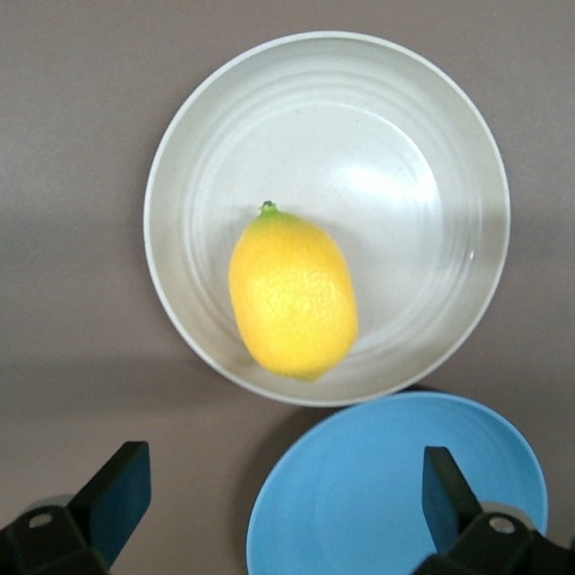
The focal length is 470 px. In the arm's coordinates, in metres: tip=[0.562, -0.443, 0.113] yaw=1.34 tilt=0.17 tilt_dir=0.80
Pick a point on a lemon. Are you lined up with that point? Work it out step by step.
Lemon: at (291, 294)
Where the gripper would land: (271, 371)
Error right in the picture ≈ 0.009 m
Error up in the picture ≈ 0.053 m
Picture right, in the arm's axes = (cos(yaw), sin(yaw)) = (cos(1.34), sin(1.34)) = (0.229, 0.973)
Picture up, in the arm's axes = (-sin(yaw), cos(yaw)) = (-0.973, 0.229)
Move = error right × picture right + error up × picture up = 0.009 × (0.229, 0.973) + 0.053 × (-0.973, 0.229) = (-0.050, 0.021) m
Target = tip + move = (0.562, -0.443) + (-0.050, 0.021) = (0.512, -0.422) m
Length of the move = √((-0.050)² + 0.021²) = 0.054 m
Lined up (within 0.02 m)? 0.054 ≥ 0.02, so no
